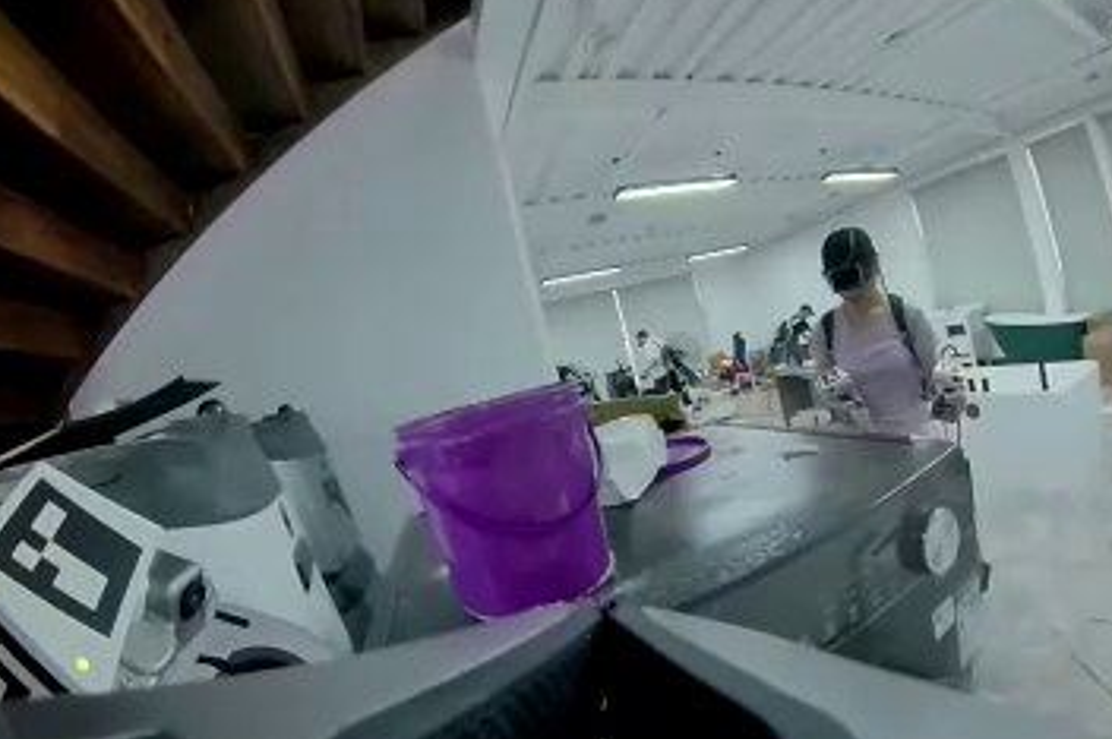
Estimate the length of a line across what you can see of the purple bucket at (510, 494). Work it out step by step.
Actual size ≈ 12.9 cm
Edge pixels: (434, 524), (597, 483)
Size in the image = √((597 - 434)² + (524 - 483)²) = 168 px
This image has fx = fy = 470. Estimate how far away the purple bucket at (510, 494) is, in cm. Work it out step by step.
Distance = focal length · actual size / size in the image = 470 · 12.9 / 168 = 36.1 cm
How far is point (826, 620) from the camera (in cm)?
34.5
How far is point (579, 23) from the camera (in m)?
2.006
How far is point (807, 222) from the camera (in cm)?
483.8
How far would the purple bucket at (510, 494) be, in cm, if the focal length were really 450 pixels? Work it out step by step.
Distance = focal length · actual size / size in the image = 450 · 12.9 / 168 = 34.6 cm
